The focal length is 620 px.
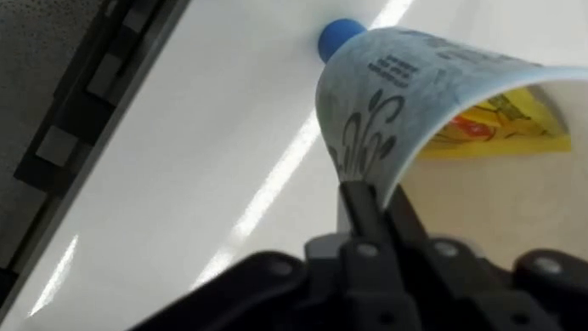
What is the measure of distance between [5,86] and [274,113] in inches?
38.13

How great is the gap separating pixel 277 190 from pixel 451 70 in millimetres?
226

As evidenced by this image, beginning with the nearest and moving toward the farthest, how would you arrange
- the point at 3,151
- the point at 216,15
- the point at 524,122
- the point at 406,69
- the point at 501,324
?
the point at 501,324 < the point at 406,69 < the point at 524,122 < the point at 216,15 < the point at 3,151

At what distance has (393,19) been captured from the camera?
352 millimetres

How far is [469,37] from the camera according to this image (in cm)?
36.5

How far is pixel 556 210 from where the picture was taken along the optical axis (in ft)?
0.695

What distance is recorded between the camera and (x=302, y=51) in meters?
0.350

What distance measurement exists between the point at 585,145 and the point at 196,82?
0.692 ft

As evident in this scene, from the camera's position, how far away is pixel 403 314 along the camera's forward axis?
10.1 cm

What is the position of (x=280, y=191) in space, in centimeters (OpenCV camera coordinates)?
(-0.9, 1.6, 39.0)

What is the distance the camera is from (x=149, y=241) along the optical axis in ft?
1.278

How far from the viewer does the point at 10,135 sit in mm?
1206

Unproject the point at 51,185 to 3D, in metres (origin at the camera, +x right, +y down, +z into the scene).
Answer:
(-0.256, 0.021, 0.646)

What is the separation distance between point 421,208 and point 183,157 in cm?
17.4

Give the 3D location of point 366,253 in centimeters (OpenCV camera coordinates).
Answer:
(1.5, 1.8, 12.8)

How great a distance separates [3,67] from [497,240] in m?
1.129

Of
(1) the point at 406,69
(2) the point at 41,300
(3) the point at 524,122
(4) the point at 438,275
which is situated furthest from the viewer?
(2) the point at 41,300

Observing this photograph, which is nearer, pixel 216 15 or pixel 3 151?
pixel 216 15

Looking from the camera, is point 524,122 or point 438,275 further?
point 524,122

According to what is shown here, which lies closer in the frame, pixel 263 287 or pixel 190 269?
pixel 263 287

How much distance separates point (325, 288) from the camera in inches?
4.92

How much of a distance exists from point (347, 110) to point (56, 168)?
0.552 m

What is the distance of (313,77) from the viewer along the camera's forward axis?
0.359 metres
